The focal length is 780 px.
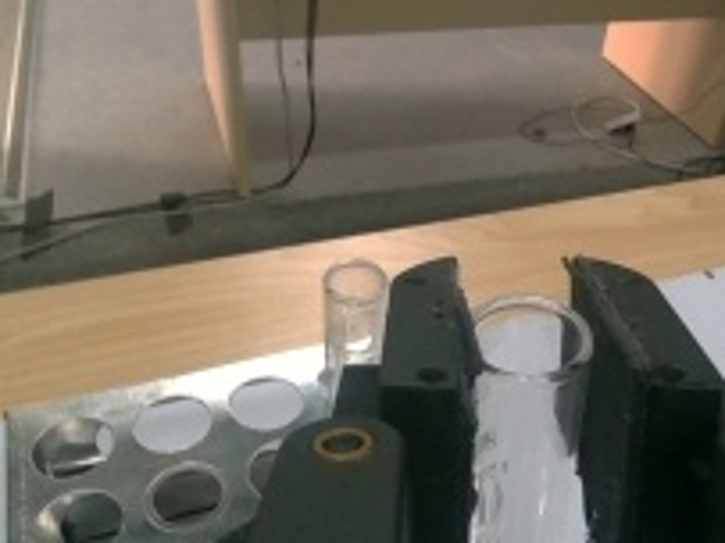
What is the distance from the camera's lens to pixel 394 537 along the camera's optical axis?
61 millimetres

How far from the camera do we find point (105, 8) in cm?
254.9

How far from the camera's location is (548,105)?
2.02 metres

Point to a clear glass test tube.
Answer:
[519,423]

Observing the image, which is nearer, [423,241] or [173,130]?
[423,241]

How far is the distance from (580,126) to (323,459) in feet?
6.53

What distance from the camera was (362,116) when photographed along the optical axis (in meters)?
1.95

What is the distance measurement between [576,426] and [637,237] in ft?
1.20

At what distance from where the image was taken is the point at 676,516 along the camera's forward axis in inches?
3.09

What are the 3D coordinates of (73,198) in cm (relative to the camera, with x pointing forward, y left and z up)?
(167.3, 59.1, 14.9)

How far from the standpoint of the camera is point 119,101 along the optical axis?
6.676 feet

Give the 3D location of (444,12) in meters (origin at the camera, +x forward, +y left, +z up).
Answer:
(1.538, -0.165, 0.506)

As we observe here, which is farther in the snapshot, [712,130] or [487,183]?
[712,130]

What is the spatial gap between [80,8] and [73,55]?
1.223ft

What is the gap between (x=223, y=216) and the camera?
5.270ft

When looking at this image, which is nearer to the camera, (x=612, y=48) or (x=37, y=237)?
(x=37, y=237)

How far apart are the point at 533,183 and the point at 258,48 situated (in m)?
0.65

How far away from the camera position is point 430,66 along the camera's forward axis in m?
2.21
